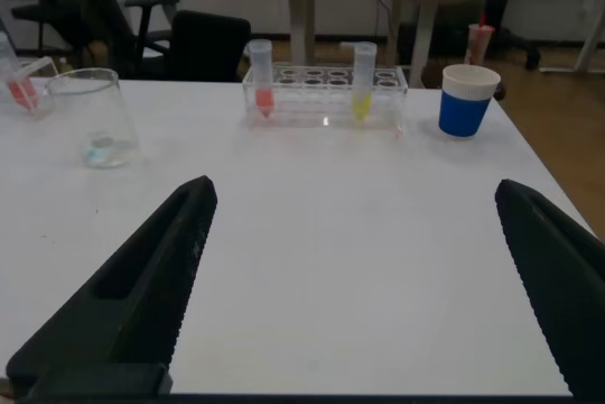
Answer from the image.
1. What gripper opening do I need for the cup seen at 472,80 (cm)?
Probably around 6.4 centimetres.
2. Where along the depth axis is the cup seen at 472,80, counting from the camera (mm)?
It's roughly 533 millimetres from the lens.
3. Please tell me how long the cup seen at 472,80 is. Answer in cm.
Probably 10.5 centimetres.
